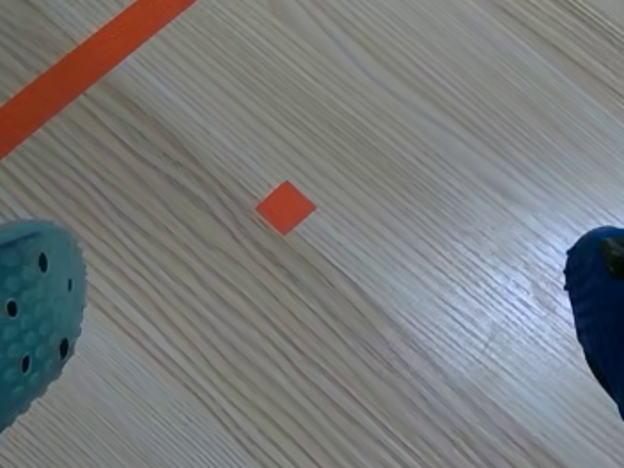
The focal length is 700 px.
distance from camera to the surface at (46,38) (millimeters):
340
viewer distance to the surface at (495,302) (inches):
12
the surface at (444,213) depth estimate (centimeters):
32
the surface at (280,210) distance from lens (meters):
0.32
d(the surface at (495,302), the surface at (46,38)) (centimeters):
24
